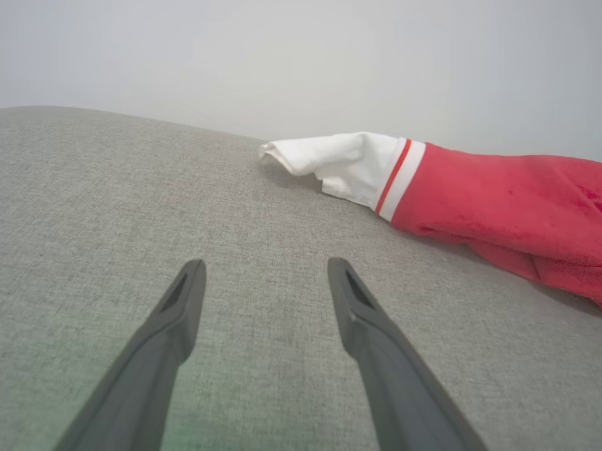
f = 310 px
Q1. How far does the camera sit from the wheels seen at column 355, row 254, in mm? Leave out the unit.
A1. Not visible.

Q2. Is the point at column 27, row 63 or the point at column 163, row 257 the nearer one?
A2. point at column 163, row 257

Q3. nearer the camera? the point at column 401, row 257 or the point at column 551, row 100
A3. point at column 401, row 257

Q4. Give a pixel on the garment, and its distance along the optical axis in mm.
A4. column 529, row 213, 208 mm

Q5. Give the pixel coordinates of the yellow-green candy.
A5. Can't see any yellow-green candy.

